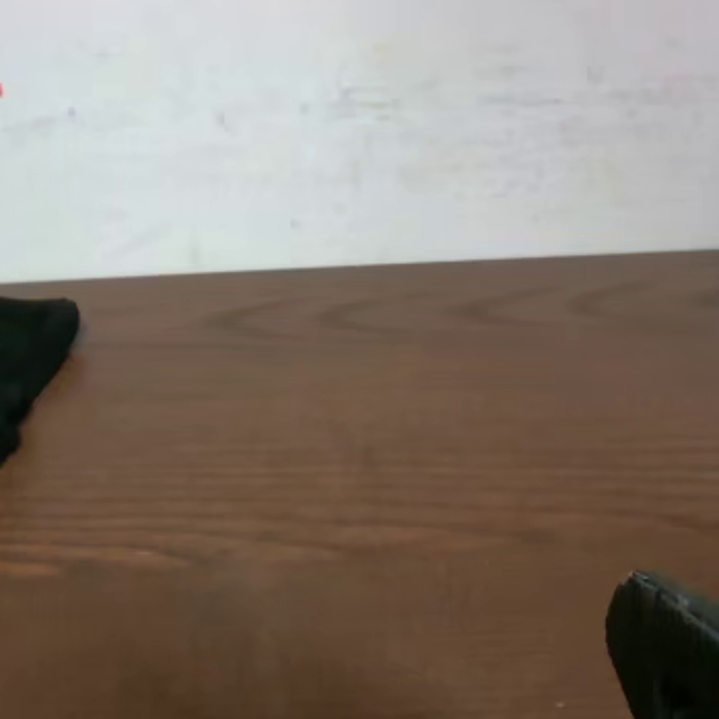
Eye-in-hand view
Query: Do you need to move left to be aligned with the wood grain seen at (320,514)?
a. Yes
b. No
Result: b
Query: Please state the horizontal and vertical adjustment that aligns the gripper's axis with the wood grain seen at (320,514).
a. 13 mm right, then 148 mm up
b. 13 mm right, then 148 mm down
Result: b
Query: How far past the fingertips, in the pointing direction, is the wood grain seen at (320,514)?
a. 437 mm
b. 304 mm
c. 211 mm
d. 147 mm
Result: c
